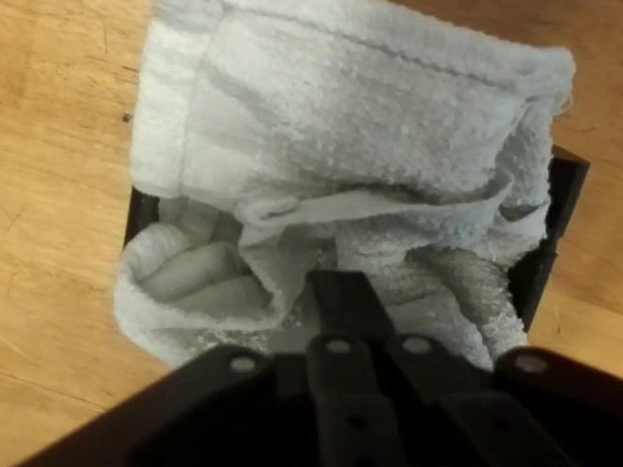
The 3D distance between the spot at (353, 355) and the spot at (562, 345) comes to 28.7 centimetres.
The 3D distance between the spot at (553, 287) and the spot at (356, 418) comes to 29.8 centimetres.
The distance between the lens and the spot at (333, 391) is 10.9 centimetres.
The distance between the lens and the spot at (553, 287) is 37.5 centimetres.
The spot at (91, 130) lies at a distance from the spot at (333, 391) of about 26.5 centimetres.
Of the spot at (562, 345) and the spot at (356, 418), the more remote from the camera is the spot at (562, 345).
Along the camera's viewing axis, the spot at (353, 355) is 12.8 centimetres out.
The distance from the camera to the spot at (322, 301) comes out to 15.2 centimetres.
